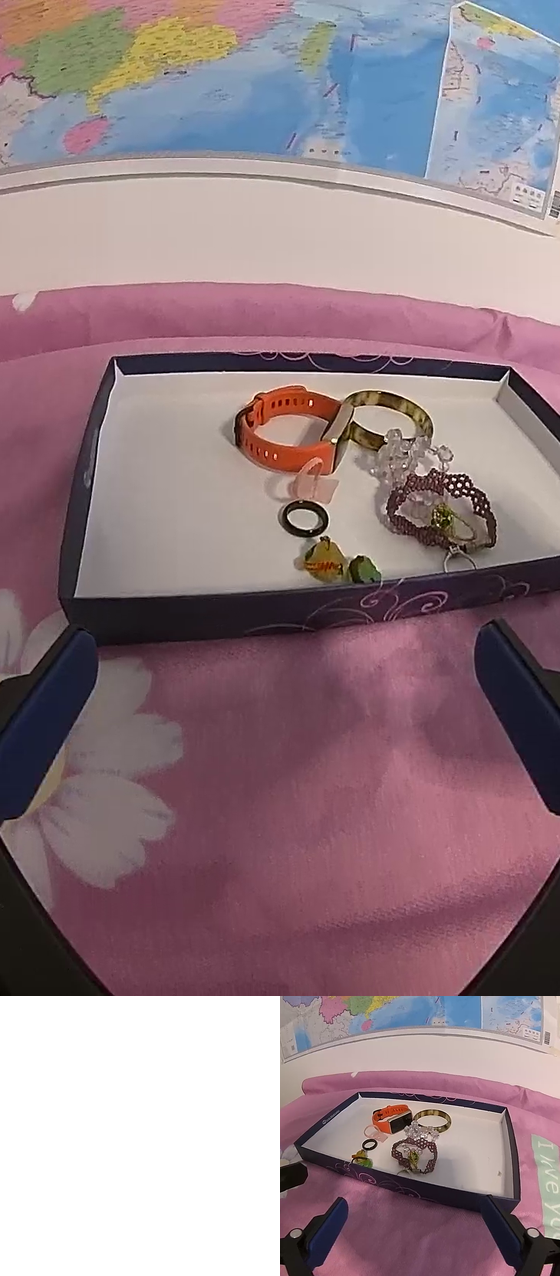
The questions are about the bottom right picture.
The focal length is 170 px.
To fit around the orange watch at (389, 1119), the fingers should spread 6.3 cm.
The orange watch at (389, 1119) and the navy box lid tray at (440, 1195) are 13.8 cm apart.
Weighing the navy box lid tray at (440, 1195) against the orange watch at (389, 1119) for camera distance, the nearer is the navy box lid tray.
